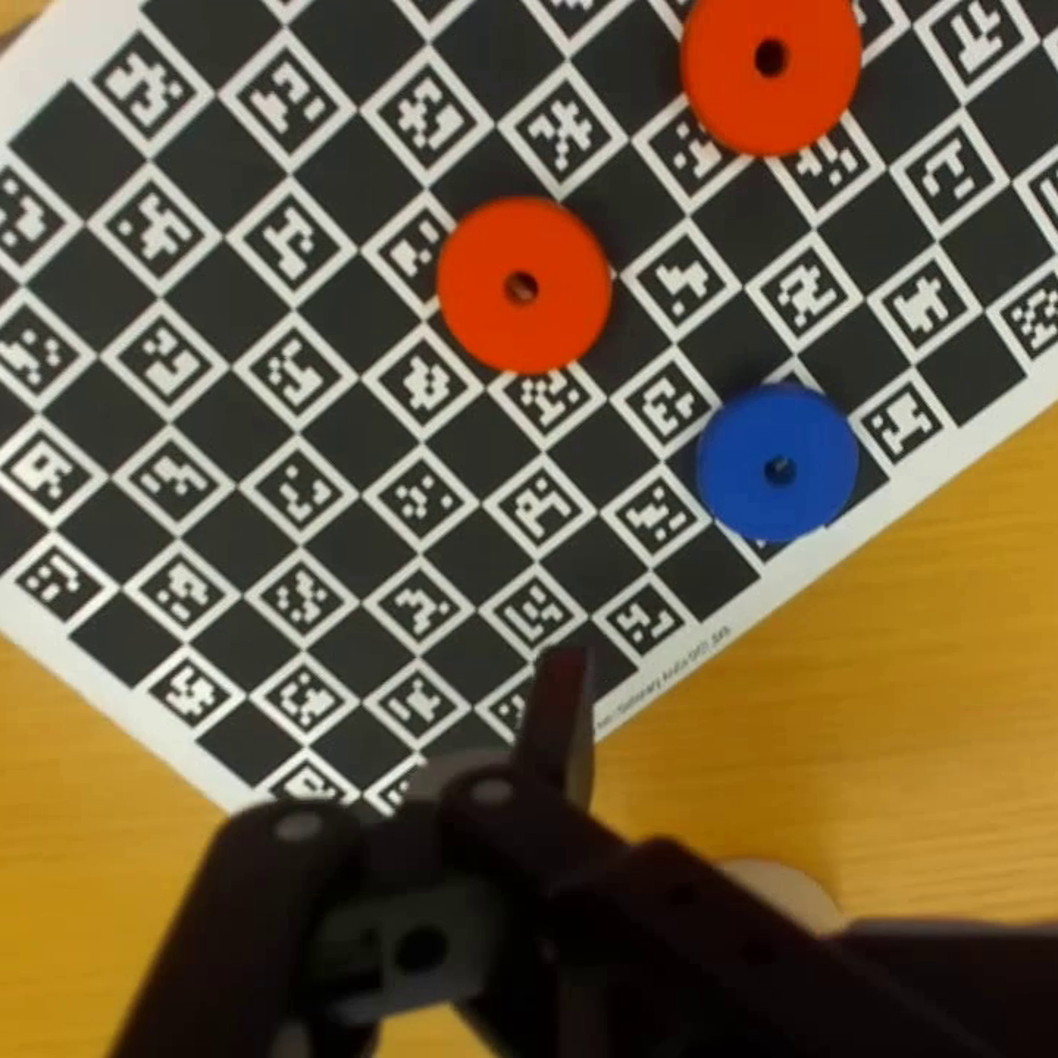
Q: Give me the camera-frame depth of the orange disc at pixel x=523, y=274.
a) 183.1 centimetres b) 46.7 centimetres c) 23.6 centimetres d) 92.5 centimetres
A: c
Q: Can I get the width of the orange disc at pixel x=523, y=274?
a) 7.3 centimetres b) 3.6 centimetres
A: b
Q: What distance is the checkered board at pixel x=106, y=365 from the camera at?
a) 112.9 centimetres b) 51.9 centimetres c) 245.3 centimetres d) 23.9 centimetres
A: d
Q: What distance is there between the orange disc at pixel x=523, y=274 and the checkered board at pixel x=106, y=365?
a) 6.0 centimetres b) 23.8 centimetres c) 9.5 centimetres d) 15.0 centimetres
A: c
